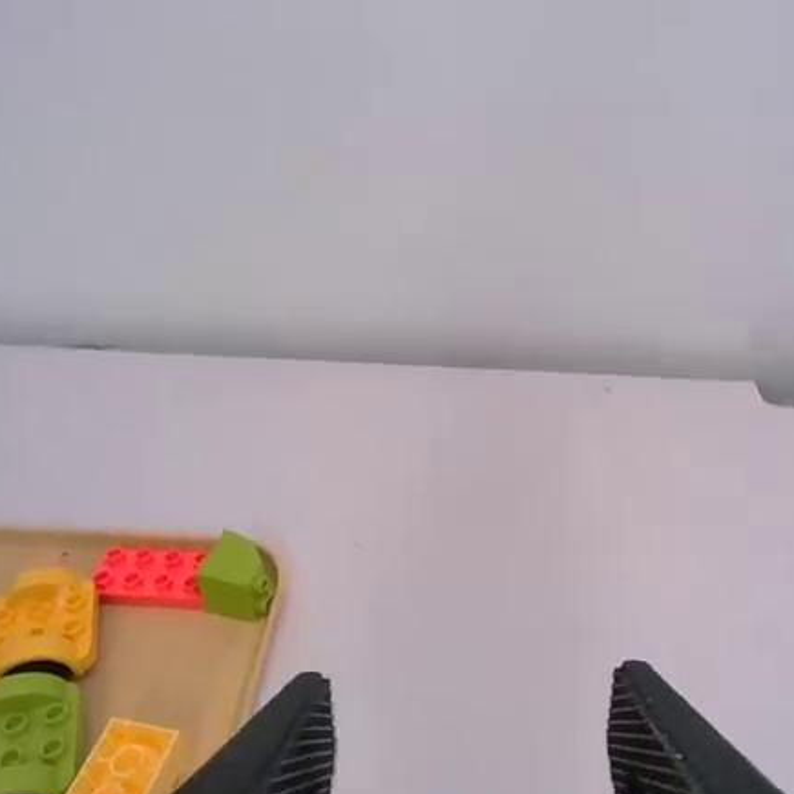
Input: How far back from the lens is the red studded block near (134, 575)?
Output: ~38.0 cm
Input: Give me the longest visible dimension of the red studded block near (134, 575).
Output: ~5.7 cm
